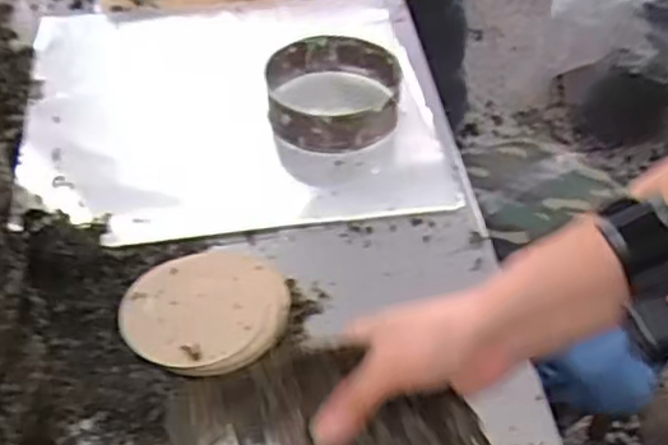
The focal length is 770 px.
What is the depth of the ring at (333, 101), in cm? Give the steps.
Edges: (267, 92), (400, 92)
Real span: about 17.0 cm
Span in the image = 400 - 267 = 133 px
Distance = focal length * real span / span in the image = 770 * 17.0 / 133 = 98.4 cm
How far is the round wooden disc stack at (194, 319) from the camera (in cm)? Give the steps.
Edges: (118, 312), (290, 312)
Real span: about 17.3 cm
Span in the image = 290 - 118 = 172 px
Distance = focal length * real span / span in the image = 770 * 17.3 / 172 = 77.4 cm
